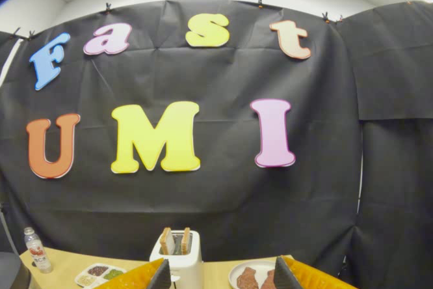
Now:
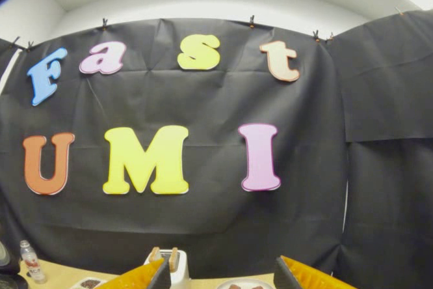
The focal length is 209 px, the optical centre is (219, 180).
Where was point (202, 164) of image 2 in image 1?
[214, 139]
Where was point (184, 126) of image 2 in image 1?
[195, 102]
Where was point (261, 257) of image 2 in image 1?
[276, 238]
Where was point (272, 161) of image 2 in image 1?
[286, 137]
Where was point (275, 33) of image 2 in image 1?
[284, 13]
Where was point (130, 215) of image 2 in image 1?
[140, 194]
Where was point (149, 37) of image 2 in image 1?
[155, 17]
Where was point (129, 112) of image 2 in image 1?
[136, 90]
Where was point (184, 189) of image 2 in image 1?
[196, 166]
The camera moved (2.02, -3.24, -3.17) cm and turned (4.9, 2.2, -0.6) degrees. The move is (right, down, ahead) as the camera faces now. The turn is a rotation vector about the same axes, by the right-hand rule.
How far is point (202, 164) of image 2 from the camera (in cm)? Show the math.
Match in image 1: (214, 139)
Lens distortion: too large to triangulate
Estimated depth ≈ 83.6 cm
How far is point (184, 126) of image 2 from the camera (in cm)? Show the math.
Match in image 1: (195, 102)
Lens distortion: too large to triangulate
Estimated depth ≈ 83.7 cm
